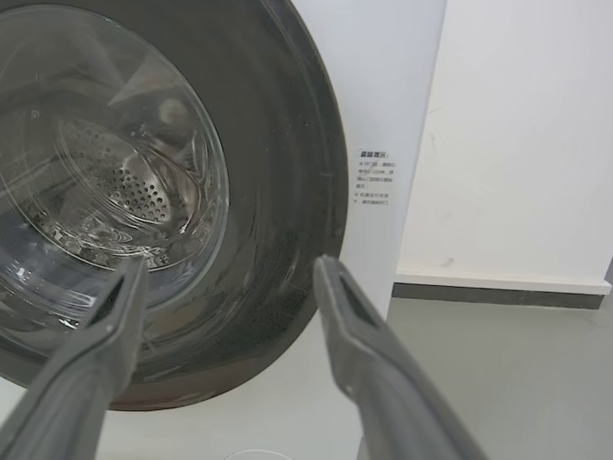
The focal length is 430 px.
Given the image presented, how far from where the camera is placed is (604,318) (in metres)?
1.09

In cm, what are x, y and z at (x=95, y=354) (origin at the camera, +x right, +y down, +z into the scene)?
(-4.2, 2.5, 7.8)

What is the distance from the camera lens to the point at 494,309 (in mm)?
1101

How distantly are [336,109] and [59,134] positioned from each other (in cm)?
27.9

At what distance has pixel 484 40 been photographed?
2.859 ft

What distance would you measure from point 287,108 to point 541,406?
78.2 cm

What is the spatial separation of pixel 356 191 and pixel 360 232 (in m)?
0.04

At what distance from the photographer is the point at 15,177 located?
1.349ft

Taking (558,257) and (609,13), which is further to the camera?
(558,257)

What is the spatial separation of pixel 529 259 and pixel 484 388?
0.36 meters

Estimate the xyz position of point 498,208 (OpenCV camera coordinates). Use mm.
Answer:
(405, -47, 1012)

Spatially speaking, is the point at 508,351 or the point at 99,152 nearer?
the point at 99,152

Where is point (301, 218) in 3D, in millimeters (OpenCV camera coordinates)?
(-5, -9, 345)

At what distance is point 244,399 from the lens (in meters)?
0.48

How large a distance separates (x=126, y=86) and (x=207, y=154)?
3.77 inches

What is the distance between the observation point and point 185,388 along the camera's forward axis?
427mm

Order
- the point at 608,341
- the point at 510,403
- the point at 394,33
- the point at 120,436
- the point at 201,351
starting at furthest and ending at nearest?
the point at 608,341 → the point at 510,403 → the point at 120,436 → the point at 201,351 → the point at 394,33

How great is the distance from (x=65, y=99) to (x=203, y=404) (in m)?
0.37

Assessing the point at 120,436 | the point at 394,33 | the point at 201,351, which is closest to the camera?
the point at 394,33

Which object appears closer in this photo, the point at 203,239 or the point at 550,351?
the point at 203,239

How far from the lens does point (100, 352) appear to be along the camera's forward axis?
0.08 m

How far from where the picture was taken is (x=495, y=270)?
108.1 centimetres

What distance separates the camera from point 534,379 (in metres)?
0.89
